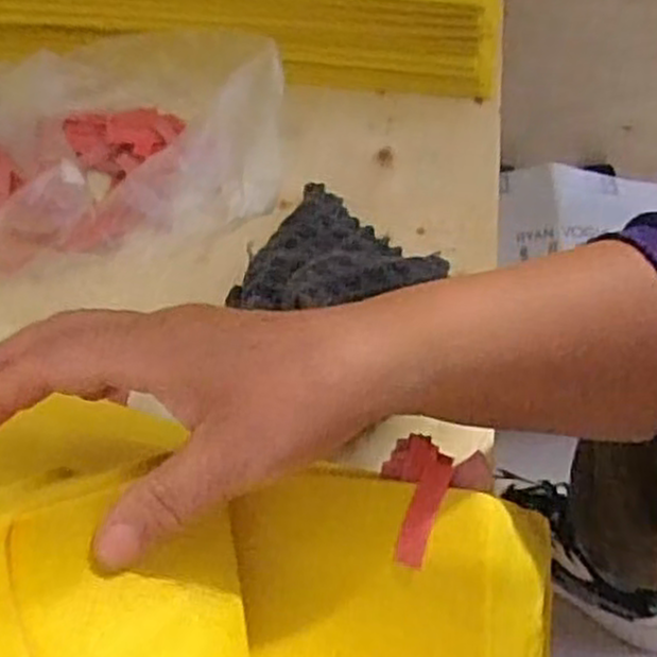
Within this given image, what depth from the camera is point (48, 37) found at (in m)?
0.55

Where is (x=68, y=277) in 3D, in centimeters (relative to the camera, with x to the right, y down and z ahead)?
(-14.1, -2.8, 44.3)

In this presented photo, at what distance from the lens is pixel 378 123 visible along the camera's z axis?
53.5 centimetres

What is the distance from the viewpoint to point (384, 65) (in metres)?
0.54

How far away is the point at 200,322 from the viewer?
0.917 ft

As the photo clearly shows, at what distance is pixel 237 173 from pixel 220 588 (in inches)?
8.81

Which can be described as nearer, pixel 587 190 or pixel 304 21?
pixel 304 21

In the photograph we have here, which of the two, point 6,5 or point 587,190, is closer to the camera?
point 6,5

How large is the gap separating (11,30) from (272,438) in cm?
41.8

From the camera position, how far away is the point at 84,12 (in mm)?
530

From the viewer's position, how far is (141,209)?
1.469 feet

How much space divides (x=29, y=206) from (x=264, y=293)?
0.416 feet

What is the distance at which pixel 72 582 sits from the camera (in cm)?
25.0

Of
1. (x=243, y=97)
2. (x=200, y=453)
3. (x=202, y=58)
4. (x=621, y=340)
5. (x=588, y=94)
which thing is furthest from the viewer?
(x=588, y=94)

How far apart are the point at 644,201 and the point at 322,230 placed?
54.8cm

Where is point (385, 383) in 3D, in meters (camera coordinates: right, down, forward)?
(0.019, 0.018, 0.278)

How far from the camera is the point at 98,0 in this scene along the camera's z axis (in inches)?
20.52

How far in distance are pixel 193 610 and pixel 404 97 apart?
1.268 feet

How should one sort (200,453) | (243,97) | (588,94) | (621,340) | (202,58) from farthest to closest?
(588,94) → (202,58) → (243,97) → (621,340) → (200,453)

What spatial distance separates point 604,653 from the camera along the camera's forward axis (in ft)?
2.44

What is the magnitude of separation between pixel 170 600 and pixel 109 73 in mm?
351

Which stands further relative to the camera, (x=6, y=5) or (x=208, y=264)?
(x=6, y=5)

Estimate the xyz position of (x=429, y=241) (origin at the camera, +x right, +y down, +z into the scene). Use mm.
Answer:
(59, -52, 482)
